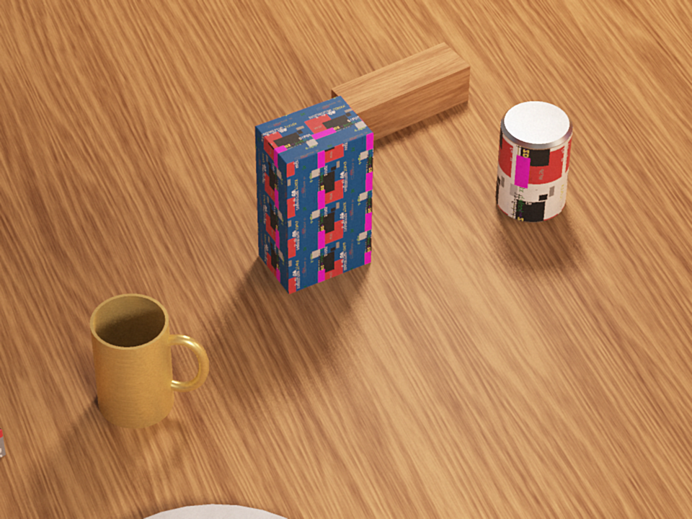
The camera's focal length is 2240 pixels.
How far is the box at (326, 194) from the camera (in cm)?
222.1
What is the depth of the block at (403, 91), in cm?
249.3
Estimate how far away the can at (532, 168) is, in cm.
235.1
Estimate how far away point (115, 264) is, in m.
2.296
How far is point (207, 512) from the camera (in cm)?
203.4
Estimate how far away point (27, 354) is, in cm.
220.3
